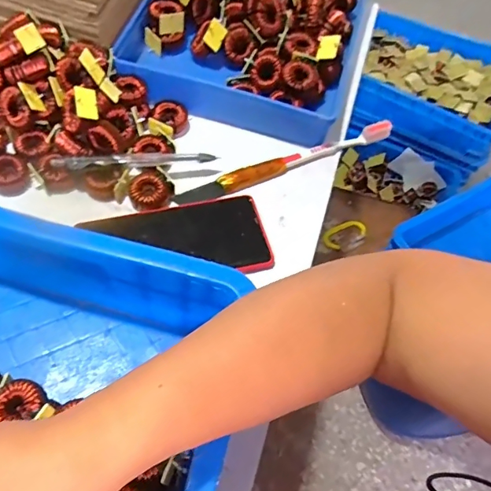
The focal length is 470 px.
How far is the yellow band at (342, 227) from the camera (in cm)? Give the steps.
Opposite edges: (323, 244), (365, 224)
True size ≈ 8.9 cm
Apparent size = √((365 - 323)² + (244 - 224)²) = 47 px
Distance = focal length × true size / apparent size = 470 × 8.9 / 47 = 89.0 cm
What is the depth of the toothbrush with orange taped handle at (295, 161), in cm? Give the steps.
Opposite edges: (173, 202), (392, 129)
True size ≈ 22.7 cm
Apparent size = √((392 - 173)² + (202 - 129)²) = 231 px
Distance = focal length × true size / apparent size = 470 × 22.7 / 231 = 46.2 cm
